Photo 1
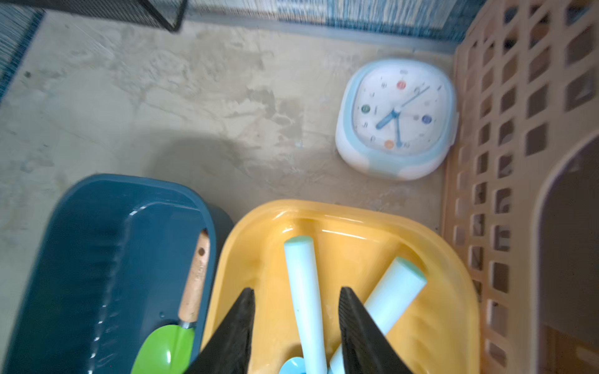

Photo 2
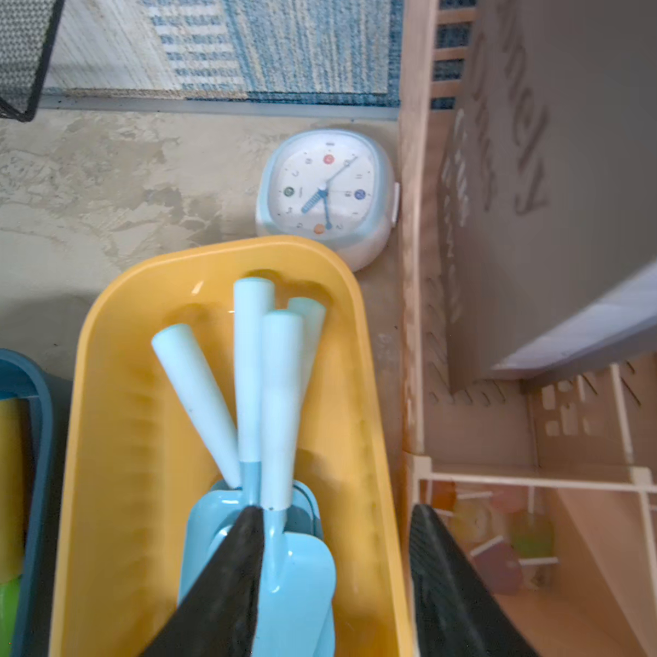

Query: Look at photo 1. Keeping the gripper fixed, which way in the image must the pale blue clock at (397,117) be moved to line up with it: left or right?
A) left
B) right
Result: A)
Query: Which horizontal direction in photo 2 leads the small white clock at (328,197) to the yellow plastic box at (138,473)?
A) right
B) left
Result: B)
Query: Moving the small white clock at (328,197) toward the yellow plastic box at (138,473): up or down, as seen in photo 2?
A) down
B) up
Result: A)
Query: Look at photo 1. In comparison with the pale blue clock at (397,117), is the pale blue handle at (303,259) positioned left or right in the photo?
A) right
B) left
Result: B)
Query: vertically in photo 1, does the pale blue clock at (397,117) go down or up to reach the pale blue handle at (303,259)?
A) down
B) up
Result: A)
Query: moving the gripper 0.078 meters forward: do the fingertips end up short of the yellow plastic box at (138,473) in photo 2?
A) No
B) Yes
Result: B)
